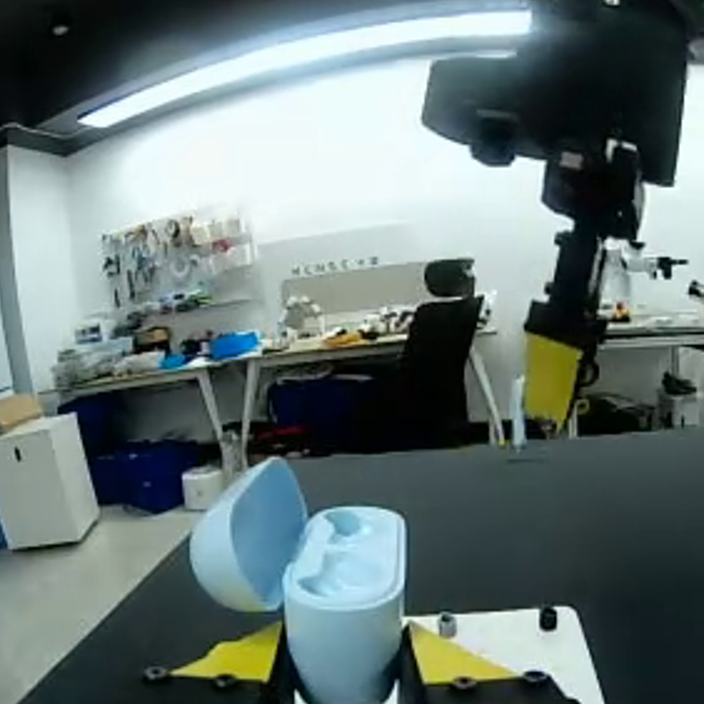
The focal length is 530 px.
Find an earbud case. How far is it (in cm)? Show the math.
Pixel: (343, 592)
Endpoints: (236, 483), (395, 653)
Apparent size = √((395 - 236)² + (653 - 483)²) = 233 px
Real size ≈ 4.7 cm
Distance from the camera = focal length · real size / apparent size = 530 · 4.7 / 233 = 10.7 cm
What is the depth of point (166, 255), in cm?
321.8
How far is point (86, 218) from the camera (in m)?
3.301
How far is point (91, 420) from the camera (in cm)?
297.7
